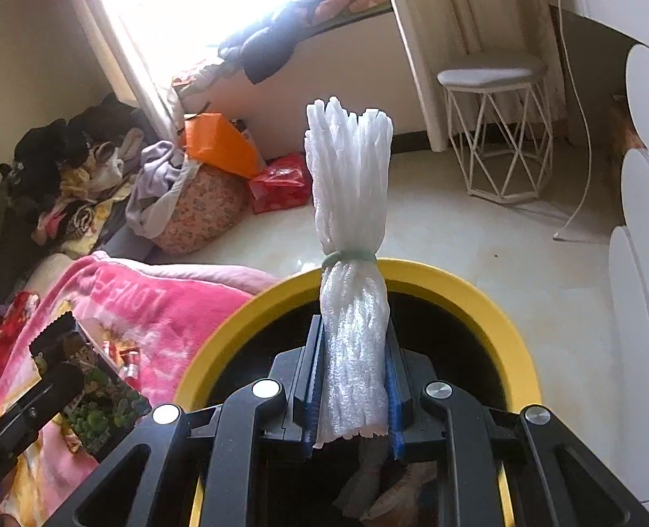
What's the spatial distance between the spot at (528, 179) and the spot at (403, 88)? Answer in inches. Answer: 24.8 inches.
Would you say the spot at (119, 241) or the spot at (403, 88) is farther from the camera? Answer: The spot at (119, 241).
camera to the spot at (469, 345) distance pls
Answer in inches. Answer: 8.4 inches.
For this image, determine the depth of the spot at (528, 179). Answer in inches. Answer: 36.8 inches.
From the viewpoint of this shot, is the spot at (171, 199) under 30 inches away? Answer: No.
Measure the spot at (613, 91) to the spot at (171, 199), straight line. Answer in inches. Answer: 74.3 inches.
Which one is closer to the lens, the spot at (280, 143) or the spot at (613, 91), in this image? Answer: The spot at (613, 91).
